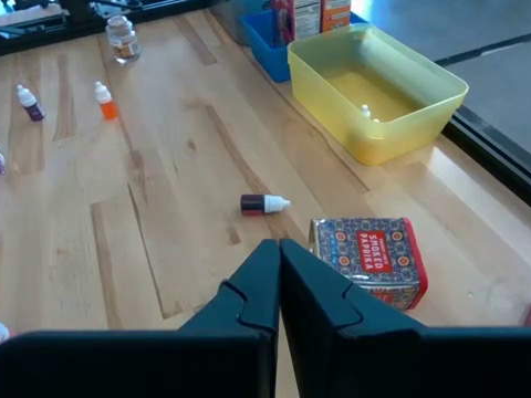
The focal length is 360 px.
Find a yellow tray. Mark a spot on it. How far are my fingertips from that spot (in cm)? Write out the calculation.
Where the fingertips would meet: at (284, 261), depth ≈ 10.9 cm
Yellow tray: at (356, 70), depth ≈ 50.5 cm
Ahead = object depth - fingertip depth = 50.5 - 10.9 = 39.6 cm
Right of the fingertips ≈ 14.1 cm
Down from the fingertips ≈ -20.1 cm
Straight-line distance = sqrt(ahead^2 + right^2 + down^2) = sqrt(39.6^2 + 14.1^2 + (-20.1)^2) = 46.6 cm
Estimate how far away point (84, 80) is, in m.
0.546
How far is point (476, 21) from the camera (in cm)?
225.8
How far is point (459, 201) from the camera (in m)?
0.359
